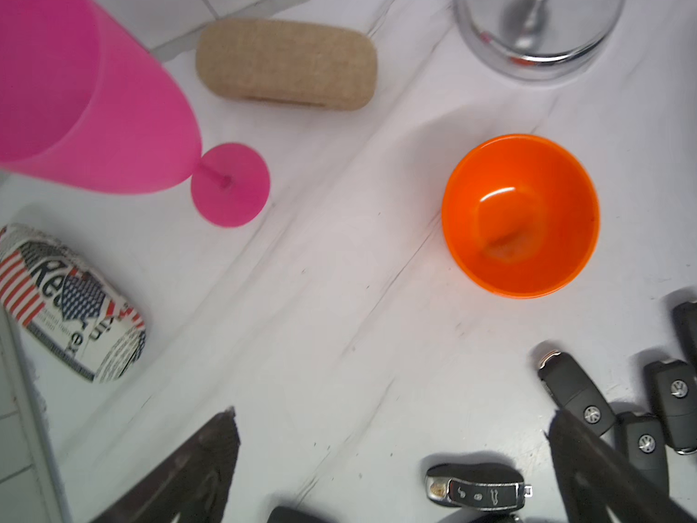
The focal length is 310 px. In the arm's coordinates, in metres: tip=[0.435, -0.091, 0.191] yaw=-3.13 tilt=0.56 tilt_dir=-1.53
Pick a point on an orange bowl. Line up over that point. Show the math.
Orange bowl: at (520, 215)
Where the gripper would land: (387, 330)
Offset right in the image ≈ 0.113 m
Offset up in the image ≈ 0.091 m
Image right, in the arm's axes = (cos(yaw), sin(yaw)) = (cos(-3.13), sin(-3.13)) = (-1.000, -0.012)
Image up, in the arm's axes = (-sin(yaw), cos(yaw)) = (0.012, -1.000)
Move = offset right × image right + offset up × image up = 0.113 × (-1.000, -0.012) + 0.091 × (0.012, -1.000) = (-0.112, -0.092) m
Goal = tip + move = (0.435, -0.091) + (-0.112, -0.092) = (0.323, -0.183) m
Distance to move = √((-0.112)² + (-0.092)²) = 0.145 m
Lined up already (within 0.02 m)? 0.145 ≥ 0.02, so no
